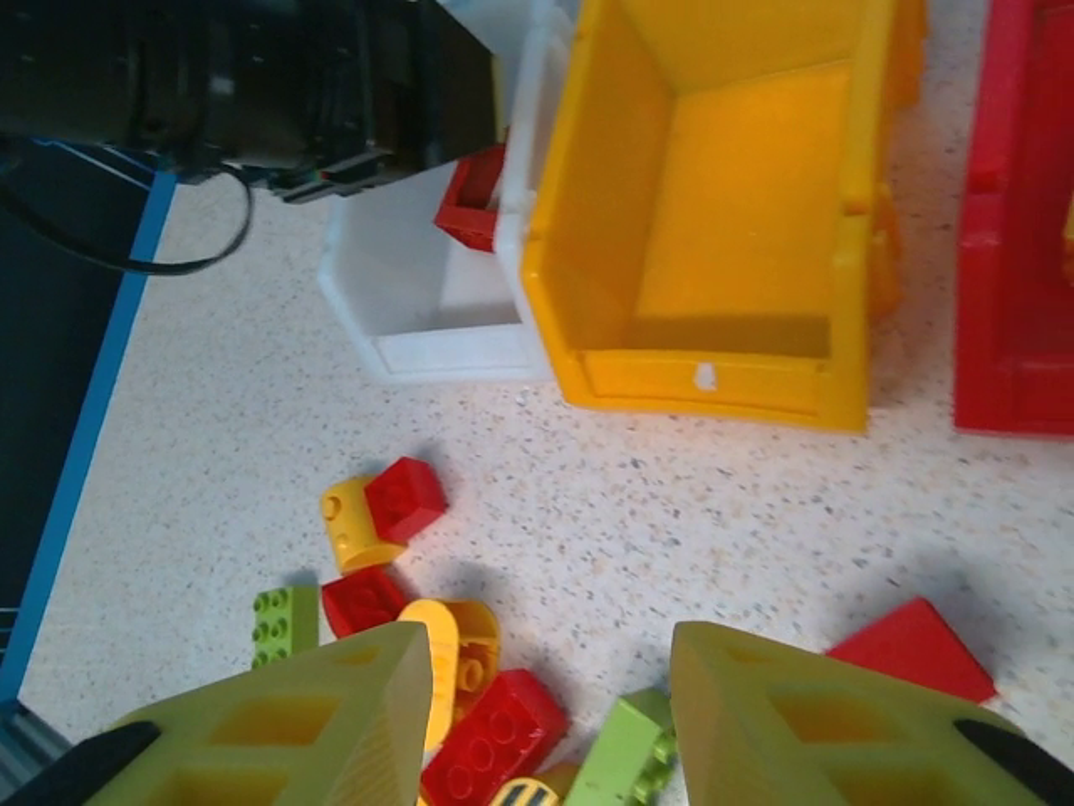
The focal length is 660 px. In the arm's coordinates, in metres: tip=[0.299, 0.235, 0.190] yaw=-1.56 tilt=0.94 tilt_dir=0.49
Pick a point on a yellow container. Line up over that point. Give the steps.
Yellow container: at (714, 242)
Going straight down, the gripper lands at: (812, 644)
Gap right in the picture ≈ -0.018 m
Gap up in the picture ≈ 0.170 m
Picture right, in the arm's axes = (cos(yaw), sin(yaw)) = (cos(-1.56), sin(-1.56)) = (0.011, -1.000)
Picture up, in the arm's axes = (-sin(yaw), cos(yaw)) = (1.000, 0.011)
Move = gap right × picture right + gap up × picture up = -0.018 × (0.011, -1.000) + 0.170 × (1.000, 0.011) = (0.170, 0.020) m
Goal = tip + move = (0.299, 0.235) + (0.170, 0.020) = (0.469, 0.255) m
Distance to move = √(0.170² + 0.020²) = 0.171 m
Lined up to begin with (within 0.02 m)? 0.171 ≥ 0.02, so no
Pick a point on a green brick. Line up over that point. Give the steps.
Green brick: at (286, 612)
Going straight down, the gripper lands at: (812, 644)
Gap right in the picture ≈ -0.271 m
Gap up in the picture ≈ 0.018 m
Picture right, in the arm's axes = (cos(yaw), sin(yaw)) = (cos(-1.56), sin(-1.56)) = (0.011, -1.000)
Picture up, in the arm's axes = (-sin(yaw), cos(yaw)) = (1.000, 0.011)
Move = gap right × picture right + gap up × picture up = -0.271 × (0.011, -1.000) + 0.018 × (1.000, 0.011) = (0.015, 0.271) m
Goal = tip + move = (0.299, 0.235) + (0.015, 0.271) = (0.314, 0.506) m
Distance to move = √(0.015² + 0.271²) = 0.271 m
Lined up to begin with (within 0.02 m)? 0.271 ≥ 0.02, so no
